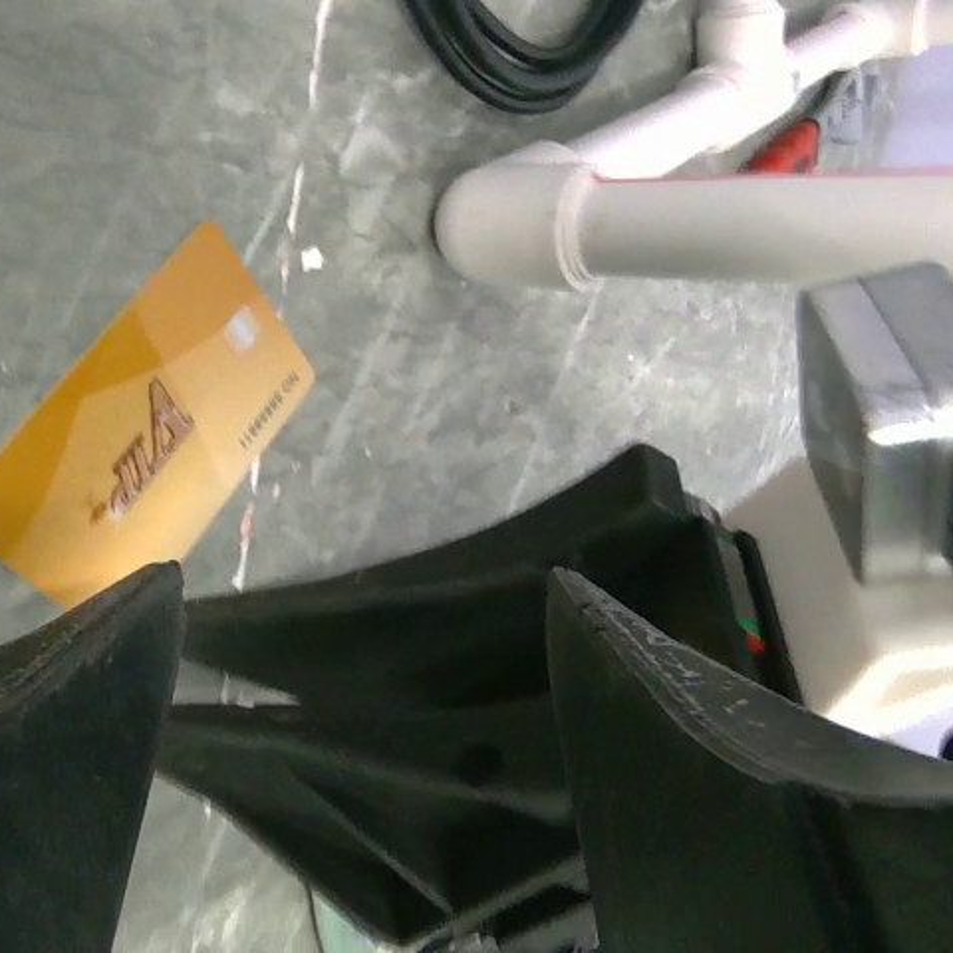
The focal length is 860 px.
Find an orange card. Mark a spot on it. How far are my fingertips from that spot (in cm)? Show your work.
Where the fingertips would meet: at (361, 582), depth ≈ 14.9 cm
Orange card: at (104, 487), depth ≈ 18.7 cm
Ahead = object depth − fingertip depth = 18.7 − 14.9 = 3.8 cm
Right of the fingertips ≈ -5.8 cm
Down from the fingertips ≈ -1.6 cm
Straight-line distance = √(ahead² + right² + down²) = √(3.8² + (-5.8)² + (-1.6)²) = 7.1 cm
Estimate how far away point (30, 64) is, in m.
0.155
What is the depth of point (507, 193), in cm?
22.9
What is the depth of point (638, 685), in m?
0.093
